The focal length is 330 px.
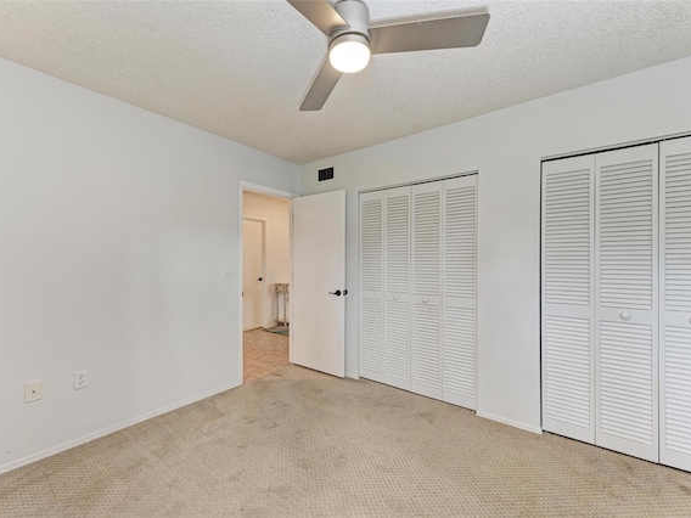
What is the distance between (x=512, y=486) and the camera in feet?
5.86

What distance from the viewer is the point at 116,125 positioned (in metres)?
2.28

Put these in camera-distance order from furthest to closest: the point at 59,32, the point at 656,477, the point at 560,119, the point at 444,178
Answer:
the point at 444,178
the point at 560,119
the point at 656,477
the point at 59,32

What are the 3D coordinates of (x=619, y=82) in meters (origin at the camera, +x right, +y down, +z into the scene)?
(1.67, -1.08, 2.08)

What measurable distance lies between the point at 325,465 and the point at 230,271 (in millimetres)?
1823

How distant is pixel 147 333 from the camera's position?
2.44 metres

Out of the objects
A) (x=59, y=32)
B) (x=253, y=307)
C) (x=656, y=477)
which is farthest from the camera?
(x=253, y=307)

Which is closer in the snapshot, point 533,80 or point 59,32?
point 59,32

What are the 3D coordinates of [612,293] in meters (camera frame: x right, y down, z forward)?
(1.68, 0.22, 2.14)

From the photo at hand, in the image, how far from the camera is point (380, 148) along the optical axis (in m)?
3.19

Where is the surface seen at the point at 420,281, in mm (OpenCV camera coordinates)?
(663, 201, 2980)

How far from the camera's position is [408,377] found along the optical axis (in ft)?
10.0

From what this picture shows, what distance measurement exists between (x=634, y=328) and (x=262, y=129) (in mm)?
2991

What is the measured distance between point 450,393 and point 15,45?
3.64 meters

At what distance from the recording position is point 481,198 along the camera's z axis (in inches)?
102

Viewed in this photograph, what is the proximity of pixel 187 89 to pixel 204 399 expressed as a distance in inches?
95.3

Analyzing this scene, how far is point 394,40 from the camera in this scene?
1.35m

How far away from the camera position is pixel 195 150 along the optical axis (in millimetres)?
2771

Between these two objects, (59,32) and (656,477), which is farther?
(656,477)

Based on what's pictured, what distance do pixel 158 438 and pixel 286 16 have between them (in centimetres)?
261

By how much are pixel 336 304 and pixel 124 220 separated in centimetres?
199

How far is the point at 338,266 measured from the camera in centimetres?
338
